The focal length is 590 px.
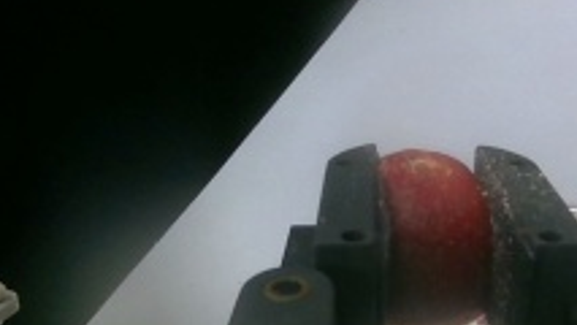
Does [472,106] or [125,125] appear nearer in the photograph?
[472,106]

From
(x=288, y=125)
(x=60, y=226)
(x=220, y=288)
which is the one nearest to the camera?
(x=220, y=288)

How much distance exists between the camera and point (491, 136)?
1.006ft

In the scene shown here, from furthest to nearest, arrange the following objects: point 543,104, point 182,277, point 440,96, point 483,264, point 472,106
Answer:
point 182,277, point 440,96, point 472,106, point 543,104, point 483,264

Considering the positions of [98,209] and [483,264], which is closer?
[483,264]

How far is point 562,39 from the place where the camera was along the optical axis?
319 millimetres

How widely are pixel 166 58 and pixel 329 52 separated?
62.5cm

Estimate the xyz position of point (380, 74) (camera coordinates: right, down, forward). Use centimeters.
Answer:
(7.2, -6.8, 45.2)

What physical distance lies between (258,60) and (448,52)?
79.4cm

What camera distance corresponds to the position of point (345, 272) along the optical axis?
0.075m

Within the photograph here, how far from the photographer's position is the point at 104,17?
109.7 cm

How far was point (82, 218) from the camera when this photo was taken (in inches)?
44.11

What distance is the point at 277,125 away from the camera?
53.1cm

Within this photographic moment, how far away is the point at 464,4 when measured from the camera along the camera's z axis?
1.429 feet

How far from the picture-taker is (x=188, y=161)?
1.159 meters

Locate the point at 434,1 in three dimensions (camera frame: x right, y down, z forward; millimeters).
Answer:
(121, -134, 475)

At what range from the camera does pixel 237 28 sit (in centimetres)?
114.9

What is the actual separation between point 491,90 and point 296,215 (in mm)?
151

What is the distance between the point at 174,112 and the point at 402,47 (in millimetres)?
742

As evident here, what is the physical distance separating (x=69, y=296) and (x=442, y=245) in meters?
1.144

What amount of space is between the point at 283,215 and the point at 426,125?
118 millimetres

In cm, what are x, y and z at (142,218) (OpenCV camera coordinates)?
(-26.8, 10.4, 114.9)
